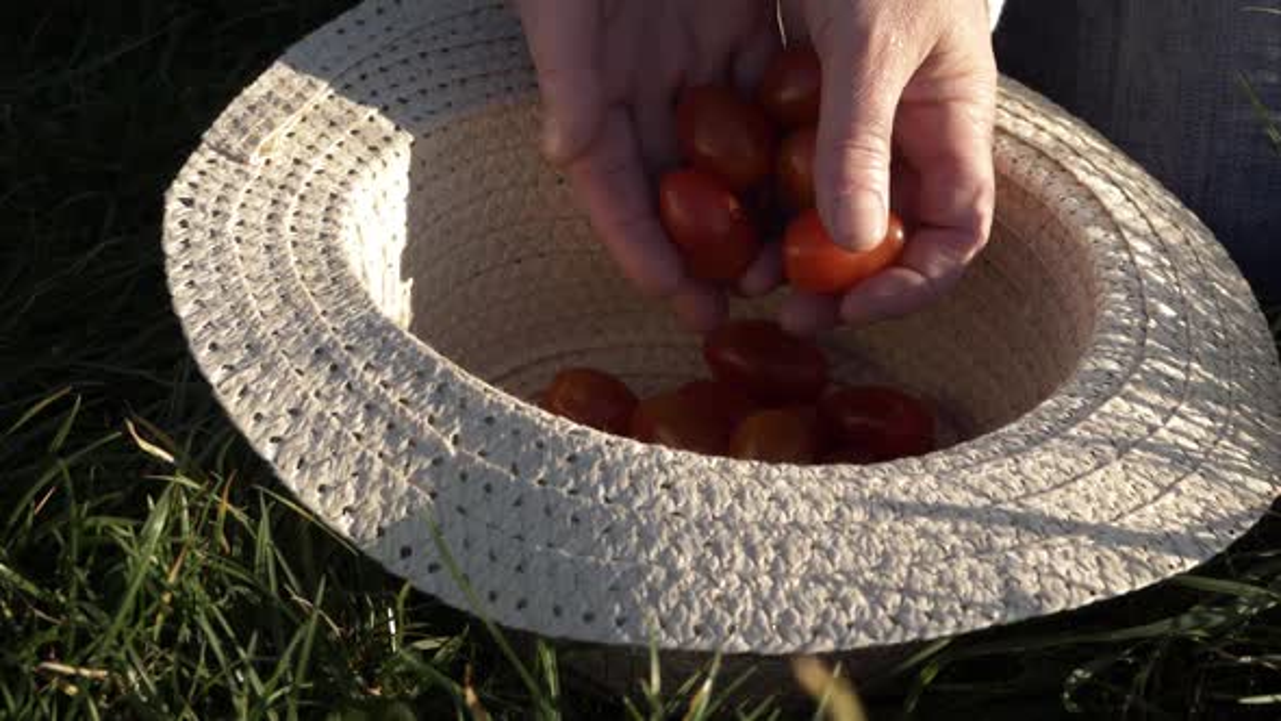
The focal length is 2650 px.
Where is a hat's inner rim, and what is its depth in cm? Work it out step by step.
Pixel: (578, 309)
Endpoints: (344, 231), (1086, 342)
Size in the image = sqrt((1086 - 344)**2 + (342 - 231)**2) = 750 px
Physical size ~ 20.6 cm
Depth = focal length * physical size / size in the image = 2650 * 20.6 / 750 = 72.8 cm
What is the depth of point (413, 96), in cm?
68.5
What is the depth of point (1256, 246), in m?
0.769
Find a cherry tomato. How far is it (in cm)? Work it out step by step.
Pixel: (834, 259)
Endpoints: (784, 259), (902, 250)
Size in the image = sqrt((902 - 784)**2 + (259 - 250)**2) = 118 px
Physical size ~ 3.0 cm
Depth = focal length * physical size / size in the image = 2650 * 3.0 / 118 = 67.4 cm
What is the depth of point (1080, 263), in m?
0.663
